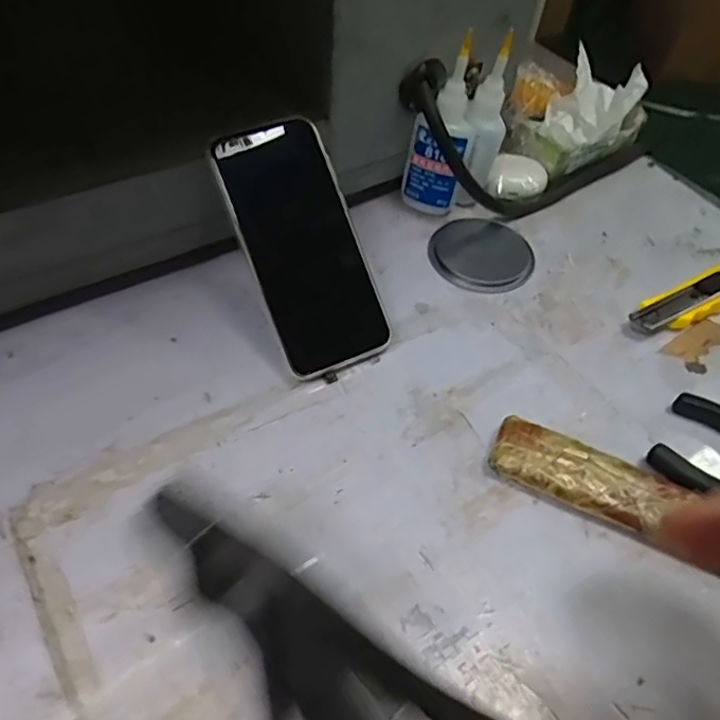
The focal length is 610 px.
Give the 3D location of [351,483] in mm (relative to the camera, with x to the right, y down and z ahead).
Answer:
(-5, 72, 352)

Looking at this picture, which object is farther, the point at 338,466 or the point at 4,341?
the point at 4,341

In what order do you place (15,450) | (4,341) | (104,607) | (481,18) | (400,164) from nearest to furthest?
(104,607) → (15,450) → (4,341) → (481,18) → (400,164)

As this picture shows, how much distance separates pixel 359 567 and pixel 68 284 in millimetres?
257

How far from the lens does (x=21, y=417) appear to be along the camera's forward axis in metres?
0.366

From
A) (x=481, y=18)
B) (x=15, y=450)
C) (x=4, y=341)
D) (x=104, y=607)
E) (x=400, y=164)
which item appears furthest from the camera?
(x=400, y=164)

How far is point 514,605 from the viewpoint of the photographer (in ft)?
1.037

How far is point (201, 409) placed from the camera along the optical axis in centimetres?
38.1

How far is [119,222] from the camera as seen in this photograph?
15.60 inches

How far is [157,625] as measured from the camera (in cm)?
30.0

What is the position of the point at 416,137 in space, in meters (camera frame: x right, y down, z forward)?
(0.044, -0.173, 0.472)

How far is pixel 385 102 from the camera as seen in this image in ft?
1.456

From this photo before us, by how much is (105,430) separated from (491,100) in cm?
36.4

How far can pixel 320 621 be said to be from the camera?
0.231 metres

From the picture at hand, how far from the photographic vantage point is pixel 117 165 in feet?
1.588

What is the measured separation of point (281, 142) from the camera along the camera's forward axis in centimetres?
39.6

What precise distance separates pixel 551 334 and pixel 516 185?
0.150 metres

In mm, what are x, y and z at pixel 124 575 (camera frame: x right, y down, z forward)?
(-122, 111, 313)

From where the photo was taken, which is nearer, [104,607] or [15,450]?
[104,607]

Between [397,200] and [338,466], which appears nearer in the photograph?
[338,466]

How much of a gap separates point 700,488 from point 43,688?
359mm

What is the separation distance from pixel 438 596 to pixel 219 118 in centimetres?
38.9

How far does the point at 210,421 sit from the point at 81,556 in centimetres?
10.2
